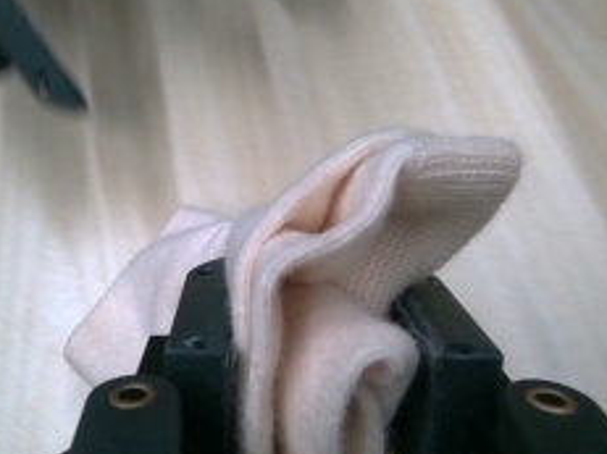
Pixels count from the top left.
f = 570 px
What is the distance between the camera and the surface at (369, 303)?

Roughly 8.6 cm.

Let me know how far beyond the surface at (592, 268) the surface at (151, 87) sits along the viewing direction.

Roughly 3.6 cm.

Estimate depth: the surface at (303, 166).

Roughly 15.9 cm.

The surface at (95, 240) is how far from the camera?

Roughly 15.0 cm.

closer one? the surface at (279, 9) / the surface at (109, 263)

The surface at (109, 263).

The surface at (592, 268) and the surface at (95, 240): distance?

Roughly 12.4 cm.

